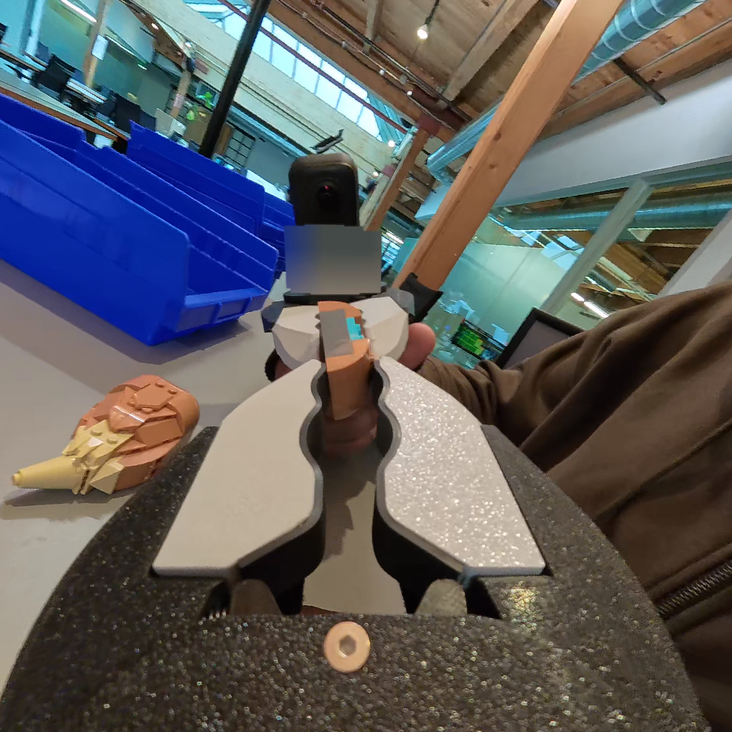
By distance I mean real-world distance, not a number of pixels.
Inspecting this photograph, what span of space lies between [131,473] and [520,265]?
4.585 meters

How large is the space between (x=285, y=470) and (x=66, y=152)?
1.897 feet

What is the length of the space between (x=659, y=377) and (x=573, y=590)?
0.321 meters

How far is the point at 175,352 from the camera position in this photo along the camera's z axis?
1.087ft

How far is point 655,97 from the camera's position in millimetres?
3052

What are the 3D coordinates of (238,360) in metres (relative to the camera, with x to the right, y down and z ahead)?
(-0.133, -0.004, 0.386)

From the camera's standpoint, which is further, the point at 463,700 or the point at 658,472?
the point at 658,472

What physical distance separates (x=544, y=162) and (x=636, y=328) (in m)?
4.915

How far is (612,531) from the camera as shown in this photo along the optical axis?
10.25 inches

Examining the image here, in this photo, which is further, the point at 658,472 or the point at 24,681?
the point at 658,472

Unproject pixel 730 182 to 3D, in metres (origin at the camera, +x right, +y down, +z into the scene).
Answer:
(2.671, -1.326, 2.982)

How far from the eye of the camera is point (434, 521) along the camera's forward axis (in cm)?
7.0

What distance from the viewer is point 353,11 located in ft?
16.085

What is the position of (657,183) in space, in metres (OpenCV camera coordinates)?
(2.034, -1.257, 2.823)

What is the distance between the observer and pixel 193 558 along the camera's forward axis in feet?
0.200

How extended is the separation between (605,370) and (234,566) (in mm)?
373

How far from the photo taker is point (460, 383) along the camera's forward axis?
0.405m

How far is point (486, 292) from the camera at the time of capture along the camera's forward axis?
449.8 centimetres

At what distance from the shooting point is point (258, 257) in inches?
18.87

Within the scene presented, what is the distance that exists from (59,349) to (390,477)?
0.902 ft
